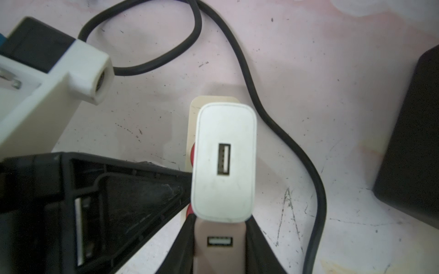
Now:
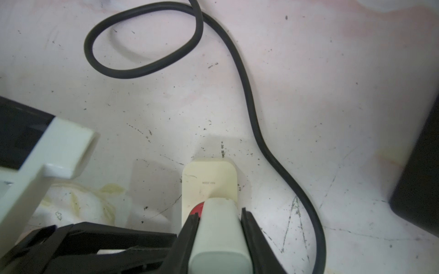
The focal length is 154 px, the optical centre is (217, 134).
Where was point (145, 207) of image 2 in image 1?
hidden
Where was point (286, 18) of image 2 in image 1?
[272, 20]
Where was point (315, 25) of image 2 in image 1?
[298, 26]
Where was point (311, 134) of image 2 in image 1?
[299, 128]
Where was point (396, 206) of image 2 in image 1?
[379, 191]
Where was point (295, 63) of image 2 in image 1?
[281, 61]
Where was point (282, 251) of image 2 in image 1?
[276, 244]
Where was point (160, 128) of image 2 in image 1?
[151, 127]
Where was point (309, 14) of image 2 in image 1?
[292, 17]
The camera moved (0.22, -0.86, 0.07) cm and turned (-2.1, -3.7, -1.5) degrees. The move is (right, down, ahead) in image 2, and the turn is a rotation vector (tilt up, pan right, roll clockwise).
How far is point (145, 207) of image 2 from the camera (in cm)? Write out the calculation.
Same point in image 1: hidden, so can't triangulate
Depth ~ 16.0 cm
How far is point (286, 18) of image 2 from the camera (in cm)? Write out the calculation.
Same point in image 1: (272, 20)
Lens distortion: small, but non-square pixels can throw off triangulation
Depth ~ 15.6 cm
